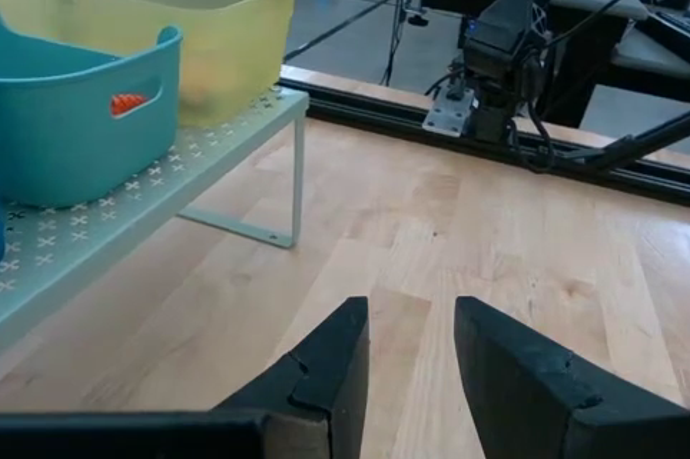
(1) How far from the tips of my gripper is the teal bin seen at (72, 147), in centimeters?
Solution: The fingertips are 15 centimeters from the teal bin seen at (72, 147).
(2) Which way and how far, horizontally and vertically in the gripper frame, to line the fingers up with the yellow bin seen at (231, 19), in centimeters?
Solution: The sideways and vertical offset from the gripper's axis to the yellow bin seen at (231, 19) is 9 centimeters left and 8 centimeters up.
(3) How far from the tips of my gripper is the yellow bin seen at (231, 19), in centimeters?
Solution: The fingertips are 22 centimeters from the yellow bin seen at (231, 19).
